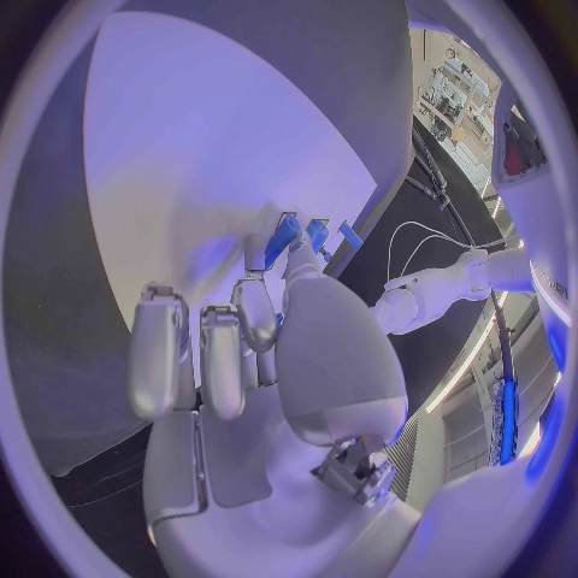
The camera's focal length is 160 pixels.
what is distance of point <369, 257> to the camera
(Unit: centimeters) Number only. 67.3
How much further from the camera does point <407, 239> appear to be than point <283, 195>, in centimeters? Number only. 44.2
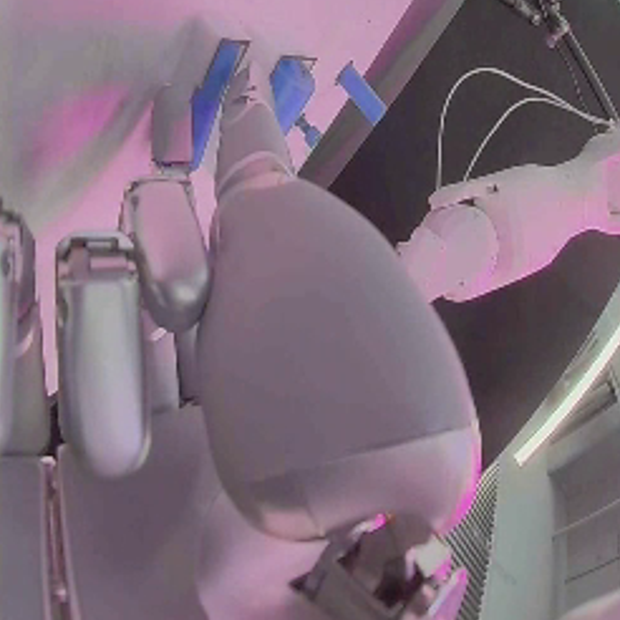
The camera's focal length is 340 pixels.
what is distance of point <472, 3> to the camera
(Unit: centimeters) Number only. 55.6
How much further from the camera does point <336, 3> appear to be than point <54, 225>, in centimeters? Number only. 5.4
